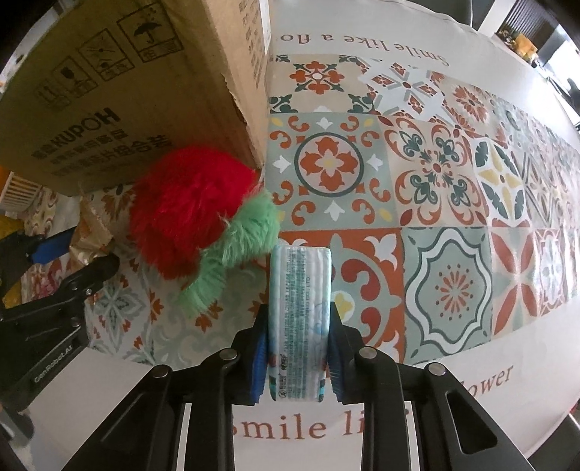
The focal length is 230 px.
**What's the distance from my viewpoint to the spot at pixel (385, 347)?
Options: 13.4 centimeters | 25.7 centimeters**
13.4 centimeters

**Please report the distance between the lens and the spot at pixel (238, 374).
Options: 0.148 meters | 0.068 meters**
0.068 meters

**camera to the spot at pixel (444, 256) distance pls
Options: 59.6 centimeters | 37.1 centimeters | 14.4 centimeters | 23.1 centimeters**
14.4 centimeters

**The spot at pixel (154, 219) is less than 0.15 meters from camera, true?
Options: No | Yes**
Yes

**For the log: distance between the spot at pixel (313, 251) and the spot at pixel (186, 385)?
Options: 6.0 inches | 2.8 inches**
2.8 inches

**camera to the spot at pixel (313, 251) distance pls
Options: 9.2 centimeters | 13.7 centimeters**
9.2 centimeters

